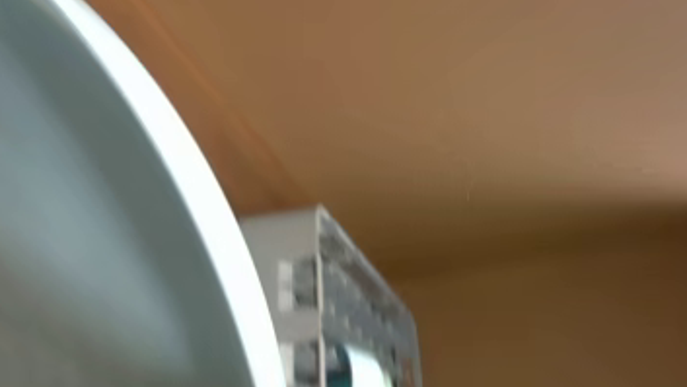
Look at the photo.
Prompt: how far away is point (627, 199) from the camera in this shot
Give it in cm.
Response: 105.7 centimeters

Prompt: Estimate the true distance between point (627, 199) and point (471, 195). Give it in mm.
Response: 254 millimeters

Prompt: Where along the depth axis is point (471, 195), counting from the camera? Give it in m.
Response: 1.028 meters

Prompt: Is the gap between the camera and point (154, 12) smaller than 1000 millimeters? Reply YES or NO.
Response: YES

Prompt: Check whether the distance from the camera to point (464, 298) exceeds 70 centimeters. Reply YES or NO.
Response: YES

